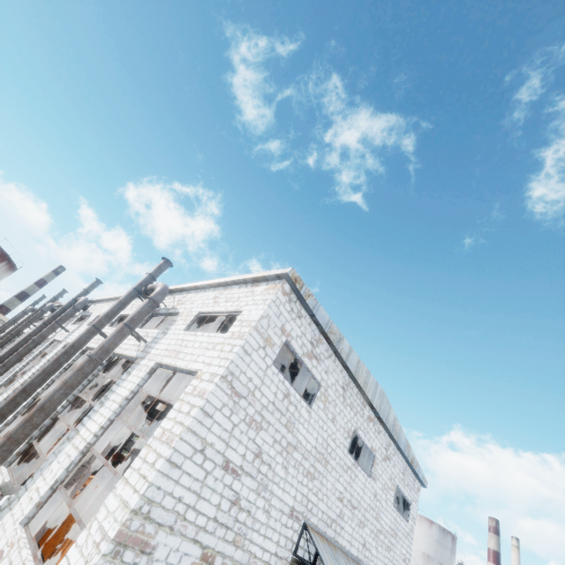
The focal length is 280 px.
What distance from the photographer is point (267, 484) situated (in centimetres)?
886

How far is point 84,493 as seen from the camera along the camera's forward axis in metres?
11.4

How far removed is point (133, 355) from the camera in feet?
39.5

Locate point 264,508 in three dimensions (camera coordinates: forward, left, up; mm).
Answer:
(8672, 556, -6924)

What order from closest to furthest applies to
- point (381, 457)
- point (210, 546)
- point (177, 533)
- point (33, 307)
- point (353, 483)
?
1. point (177, 533)
2. point (210, 546)
3. point (353, 483)
4. point (381, 457)
5. point (33, 307)

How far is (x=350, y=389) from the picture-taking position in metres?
13.1

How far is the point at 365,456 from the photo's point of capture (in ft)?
66.2

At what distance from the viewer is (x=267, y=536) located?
341 inches

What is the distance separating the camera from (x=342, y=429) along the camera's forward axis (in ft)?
40.3

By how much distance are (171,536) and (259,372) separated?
4.30 meters

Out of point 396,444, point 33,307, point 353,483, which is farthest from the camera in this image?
point 33,307

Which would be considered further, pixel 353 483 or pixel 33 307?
pixel 33 307

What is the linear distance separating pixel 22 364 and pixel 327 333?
2398 centimetres

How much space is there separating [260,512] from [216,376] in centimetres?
451

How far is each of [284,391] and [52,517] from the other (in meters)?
7.82

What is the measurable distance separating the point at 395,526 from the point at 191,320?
1592 centimetres

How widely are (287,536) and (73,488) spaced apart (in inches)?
276

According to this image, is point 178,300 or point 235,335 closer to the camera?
point 235,335

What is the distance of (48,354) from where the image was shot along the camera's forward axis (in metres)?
19.5

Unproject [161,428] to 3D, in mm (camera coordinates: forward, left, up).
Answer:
(7473, 3188, -3865)

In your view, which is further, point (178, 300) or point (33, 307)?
point (33, 307)

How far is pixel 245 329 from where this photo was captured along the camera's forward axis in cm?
905

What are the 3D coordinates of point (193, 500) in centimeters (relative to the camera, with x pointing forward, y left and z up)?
(702, 220, -540)
